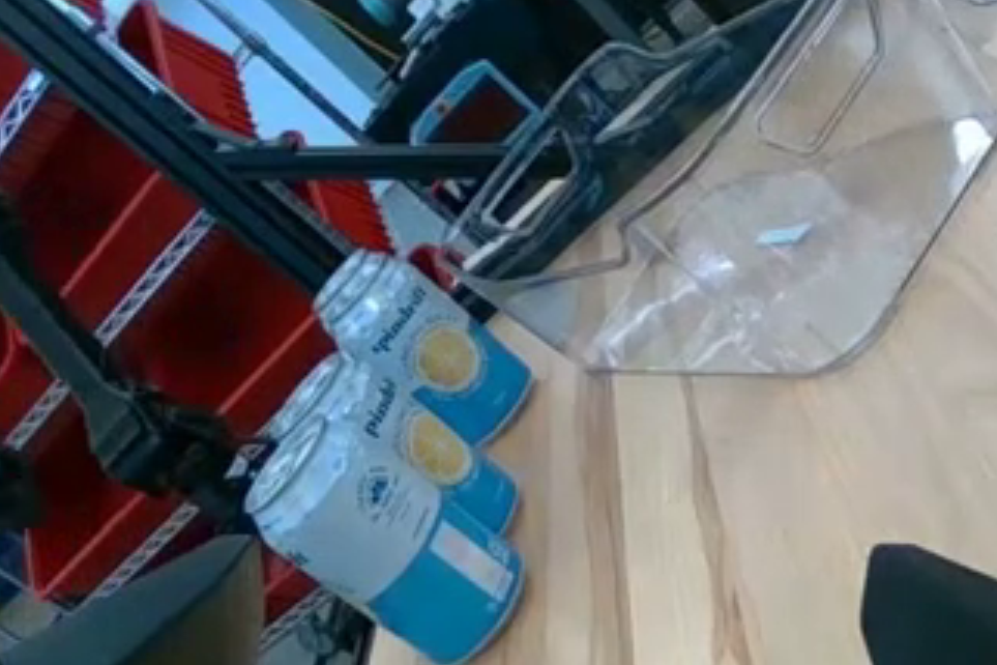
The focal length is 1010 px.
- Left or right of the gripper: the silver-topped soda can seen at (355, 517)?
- left
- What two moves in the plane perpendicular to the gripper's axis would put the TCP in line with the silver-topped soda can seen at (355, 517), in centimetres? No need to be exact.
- left 6 centimetres, then down 14 centimetres
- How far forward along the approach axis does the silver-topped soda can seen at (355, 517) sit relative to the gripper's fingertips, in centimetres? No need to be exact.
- 29 centimetres
